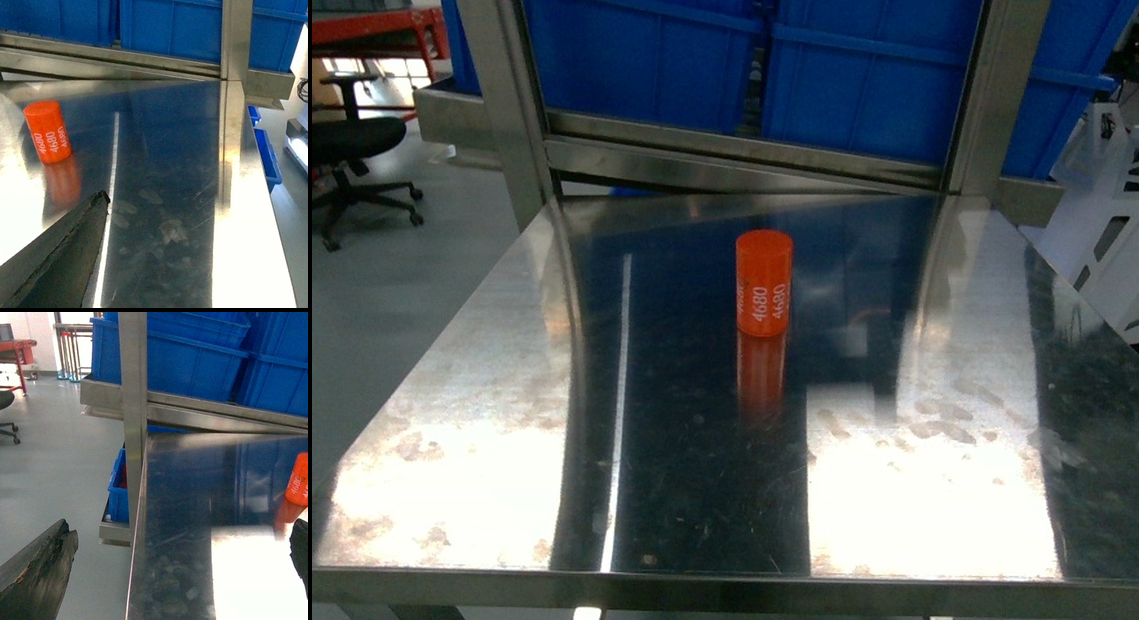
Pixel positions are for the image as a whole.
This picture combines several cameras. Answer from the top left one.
How far must the arm move sideways so the gripper is aligned with the capacitor at 47,130?
A. 0.23 meters right
B. 0.23 meters left
B
Tell me how much farther the gripper must advance to line up with the capacitor at 47,130.
A. 0.50 meters
B. 0.17 meters
C. 0.84 meters
D. 0.29 meters
D
